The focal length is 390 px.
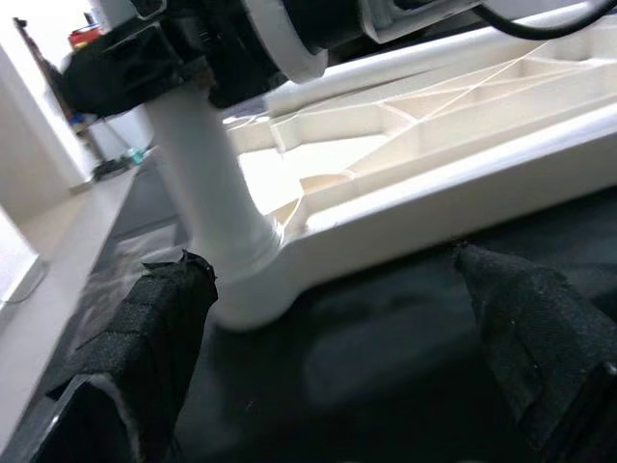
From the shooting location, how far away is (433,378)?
17.3 centimetres

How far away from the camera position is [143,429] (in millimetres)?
68

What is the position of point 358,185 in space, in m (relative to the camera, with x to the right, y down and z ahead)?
(0.030, -0.030, 0.245)

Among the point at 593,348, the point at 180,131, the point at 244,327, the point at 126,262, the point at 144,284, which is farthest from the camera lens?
the point at 126,262

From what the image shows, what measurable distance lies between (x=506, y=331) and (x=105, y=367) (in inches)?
2.95

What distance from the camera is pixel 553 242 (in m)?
0.21

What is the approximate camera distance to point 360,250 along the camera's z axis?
0.744 feet

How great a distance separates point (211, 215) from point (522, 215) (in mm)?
182

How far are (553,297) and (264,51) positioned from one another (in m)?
0.13

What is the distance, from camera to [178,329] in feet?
0.27

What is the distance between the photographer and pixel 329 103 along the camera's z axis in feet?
1.54

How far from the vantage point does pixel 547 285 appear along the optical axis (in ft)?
0.24

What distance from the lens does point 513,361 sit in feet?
0.26

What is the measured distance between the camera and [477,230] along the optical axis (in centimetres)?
23.4

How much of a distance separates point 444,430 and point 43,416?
5.72 inches

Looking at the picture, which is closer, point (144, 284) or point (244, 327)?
point (144, 284)

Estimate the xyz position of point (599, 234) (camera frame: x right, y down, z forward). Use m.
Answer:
(0.155, 0.001, 0.210)

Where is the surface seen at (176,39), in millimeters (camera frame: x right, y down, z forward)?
(-46, -67, 134)

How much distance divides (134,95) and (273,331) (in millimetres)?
136

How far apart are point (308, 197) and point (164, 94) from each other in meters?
0.11

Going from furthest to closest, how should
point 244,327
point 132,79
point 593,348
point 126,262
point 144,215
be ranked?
1. point 144,215
2. point 126,262
3. point 244,327
4. point 132,79
5. point 593,348

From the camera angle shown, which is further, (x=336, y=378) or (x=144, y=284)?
(x=336, y=378)

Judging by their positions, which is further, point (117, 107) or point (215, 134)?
point (215, 134)
